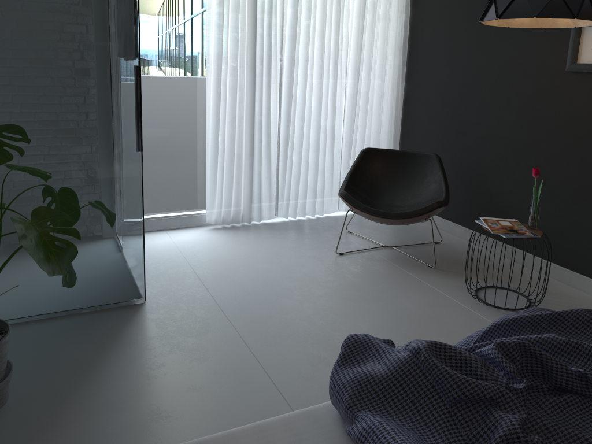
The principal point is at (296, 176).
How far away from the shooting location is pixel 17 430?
1.81 meters

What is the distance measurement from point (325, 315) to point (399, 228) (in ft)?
5.70

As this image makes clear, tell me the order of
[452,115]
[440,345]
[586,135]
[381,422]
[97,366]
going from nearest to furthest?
1. [381,422]
2. [440,345]
3. [97,366]
4. [586,135]
5. [452,115]

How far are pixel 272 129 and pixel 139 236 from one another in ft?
5.73

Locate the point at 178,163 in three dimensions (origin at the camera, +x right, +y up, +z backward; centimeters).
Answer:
(-92, 10, -400)

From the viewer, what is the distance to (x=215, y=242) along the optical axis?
3.78 meters

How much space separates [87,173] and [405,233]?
101 inches

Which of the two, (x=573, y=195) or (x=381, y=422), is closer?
(x=381, y=422)

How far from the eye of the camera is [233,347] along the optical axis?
7.86 feet

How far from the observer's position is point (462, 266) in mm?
3501

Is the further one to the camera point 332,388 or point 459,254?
point 459,254

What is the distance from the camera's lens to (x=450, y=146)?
13.6 ft

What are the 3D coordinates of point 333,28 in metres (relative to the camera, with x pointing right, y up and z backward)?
(0.31, 1.23, -4.22)

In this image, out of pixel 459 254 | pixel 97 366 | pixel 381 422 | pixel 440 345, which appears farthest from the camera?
pixel 459 254

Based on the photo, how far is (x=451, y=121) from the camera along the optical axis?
413 centimetres

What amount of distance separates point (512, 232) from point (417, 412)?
1942 mm

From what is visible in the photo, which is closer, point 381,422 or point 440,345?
point 381,422

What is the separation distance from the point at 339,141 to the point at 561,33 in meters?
1.89

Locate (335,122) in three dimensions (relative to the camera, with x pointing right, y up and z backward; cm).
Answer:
(34, 46, -443)

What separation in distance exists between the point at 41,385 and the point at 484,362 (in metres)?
1.75

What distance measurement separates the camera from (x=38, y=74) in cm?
235

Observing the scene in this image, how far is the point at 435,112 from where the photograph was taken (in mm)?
4295

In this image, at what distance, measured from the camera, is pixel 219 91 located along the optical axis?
385cm
